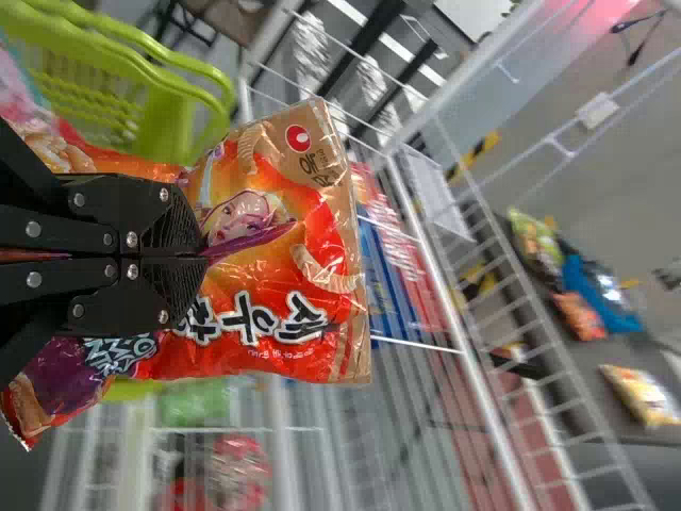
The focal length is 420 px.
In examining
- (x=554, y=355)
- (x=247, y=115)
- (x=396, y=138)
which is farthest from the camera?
(x=554, y=355)

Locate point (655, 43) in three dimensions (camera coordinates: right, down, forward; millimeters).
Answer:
(1134, -769, 1519)

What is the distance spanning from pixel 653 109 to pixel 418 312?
1504 mm

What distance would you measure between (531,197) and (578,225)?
22.1cm

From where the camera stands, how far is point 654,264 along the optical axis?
1.964m

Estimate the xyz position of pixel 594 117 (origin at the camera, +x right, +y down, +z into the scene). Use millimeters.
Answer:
(971, -530, 1622)

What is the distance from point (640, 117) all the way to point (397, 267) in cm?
147.5

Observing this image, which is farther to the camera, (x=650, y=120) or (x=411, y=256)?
(x=650, y=120)

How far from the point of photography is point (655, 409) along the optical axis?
1.138 m

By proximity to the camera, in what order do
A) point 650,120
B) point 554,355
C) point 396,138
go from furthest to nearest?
point 650,120, point 554,355, point 396,138

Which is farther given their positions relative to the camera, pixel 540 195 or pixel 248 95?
pixel 540 195

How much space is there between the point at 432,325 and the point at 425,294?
0.143 feet

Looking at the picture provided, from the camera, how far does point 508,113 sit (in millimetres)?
2065

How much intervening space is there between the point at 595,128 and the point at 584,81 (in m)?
0.266

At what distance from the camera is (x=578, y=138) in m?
1.679

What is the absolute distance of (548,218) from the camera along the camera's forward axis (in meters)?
1.704

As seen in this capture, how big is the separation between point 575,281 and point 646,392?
0.388 metres

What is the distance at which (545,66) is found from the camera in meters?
1.911

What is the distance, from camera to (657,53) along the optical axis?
1.512m

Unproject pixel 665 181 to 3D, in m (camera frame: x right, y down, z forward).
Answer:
(1.167, -0.261, 1.513)

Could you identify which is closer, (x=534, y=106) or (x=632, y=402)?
(x=632, y=402)

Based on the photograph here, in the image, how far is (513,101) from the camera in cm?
204.0

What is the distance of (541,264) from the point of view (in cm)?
130.4
